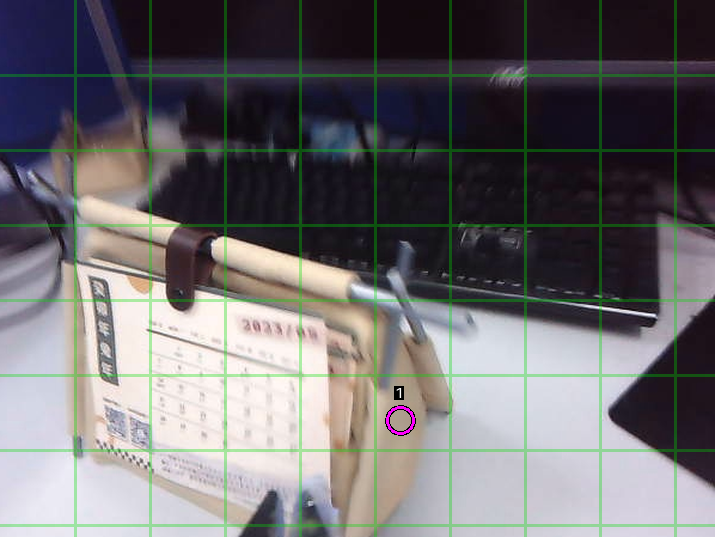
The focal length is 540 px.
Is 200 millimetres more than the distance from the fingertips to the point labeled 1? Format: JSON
{"value": true}
